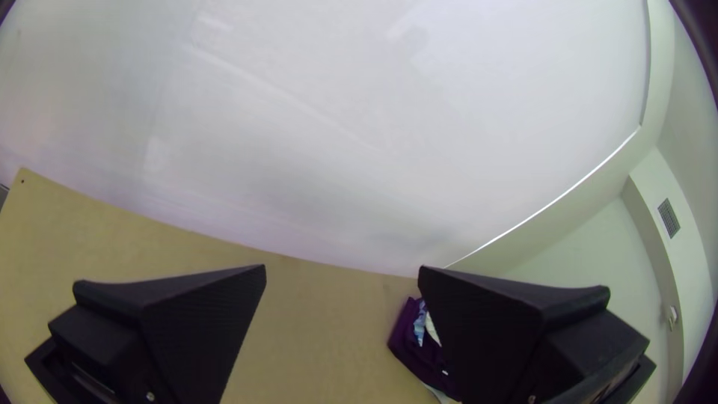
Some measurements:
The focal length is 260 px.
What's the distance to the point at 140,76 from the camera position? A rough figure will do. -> 26 cm
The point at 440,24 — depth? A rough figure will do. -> 29 cm
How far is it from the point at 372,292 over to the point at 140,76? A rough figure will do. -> 67 cm
